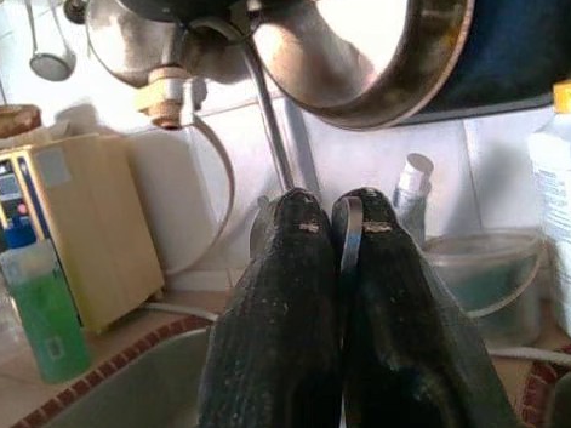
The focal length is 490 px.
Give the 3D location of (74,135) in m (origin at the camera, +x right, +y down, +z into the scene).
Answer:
(-0.360, -0.134, 0.822)

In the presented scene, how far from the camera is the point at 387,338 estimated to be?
0.203 ft

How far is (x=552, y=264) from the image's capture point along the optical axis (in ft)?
1.397

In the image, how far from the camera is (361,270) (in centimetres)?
7.2

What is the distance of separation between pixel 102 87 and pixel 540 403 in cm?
71.3

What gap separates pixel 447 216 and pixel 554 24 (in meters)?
0.219

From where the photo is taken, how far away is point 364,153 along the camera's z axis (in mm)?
566

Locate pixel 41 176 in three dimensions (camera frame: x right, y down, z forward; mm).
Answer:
(-316, -49, 626)

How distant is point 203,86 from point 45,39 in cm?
50.9

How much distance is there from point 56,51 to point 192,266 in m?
0.420

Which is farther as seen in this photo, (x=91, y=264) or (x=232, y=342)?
(x=91, y=264)

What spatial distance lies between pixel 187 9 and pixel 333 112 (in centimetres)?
17.7

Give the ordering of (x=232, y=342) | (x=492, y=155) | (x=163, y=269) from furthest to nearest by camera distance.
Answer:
(x=163, y=269) > (x=492, y=155) > (x=232, y=342)

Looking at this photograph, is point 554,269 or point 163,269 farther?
point 163,269

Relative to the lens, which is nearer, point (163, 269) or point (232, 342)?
point (232, 342)

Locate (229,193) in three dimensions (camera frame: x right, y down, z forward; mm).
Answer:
(-80, -29, 692)

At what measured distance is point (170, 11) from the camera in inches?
18.02

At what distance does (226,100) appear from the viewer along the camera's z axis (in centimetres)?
64.7

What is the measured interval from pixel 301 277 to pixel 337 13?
42.3 centimetres

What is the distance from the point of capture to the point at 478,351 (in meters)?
0.064

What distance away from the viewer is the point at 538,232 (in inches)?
19.26

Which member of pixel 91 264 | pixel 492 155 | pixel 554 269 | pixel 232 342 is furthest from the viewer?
pixel 91 264

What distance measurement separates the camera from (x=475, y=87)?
441 mm
